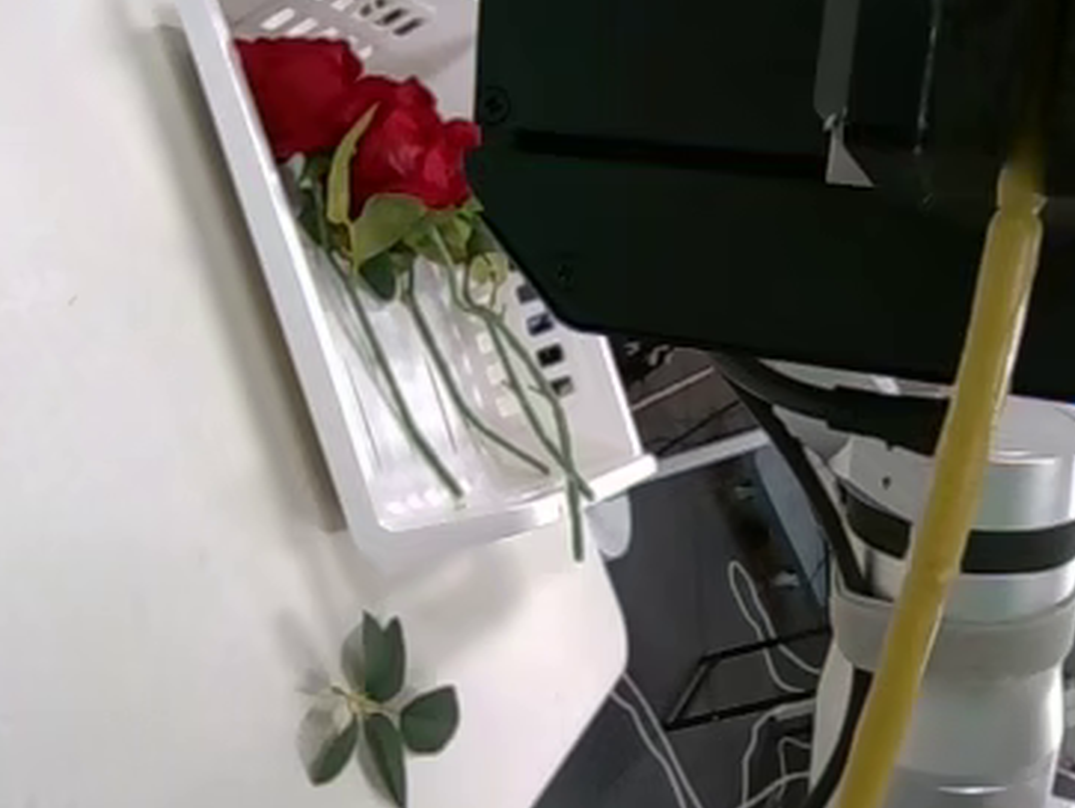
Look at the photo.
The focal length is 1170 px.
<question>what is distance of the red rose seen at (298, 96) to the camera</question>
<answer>approximately 65 centimeters</answer>
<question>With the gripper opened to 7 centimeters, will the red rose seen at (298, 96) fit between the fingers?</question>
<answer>yes</answer>
